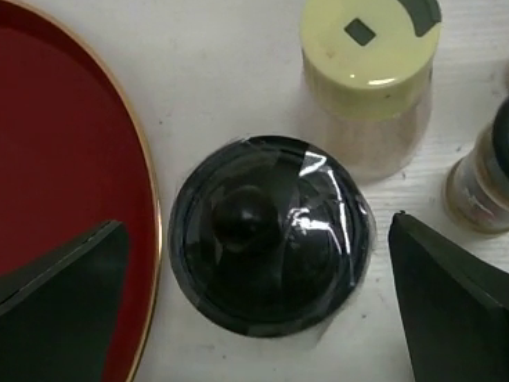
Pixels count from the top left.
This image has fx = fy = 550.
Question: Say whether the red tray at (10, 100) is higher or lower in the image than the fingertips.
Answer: Higher.

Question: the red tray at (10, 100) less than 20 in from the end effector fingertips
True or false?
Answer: True.

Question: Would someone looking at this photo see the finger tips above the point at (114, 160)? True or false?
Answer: False.

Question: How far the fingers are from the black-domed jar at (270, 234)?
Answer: Around 10 mm.

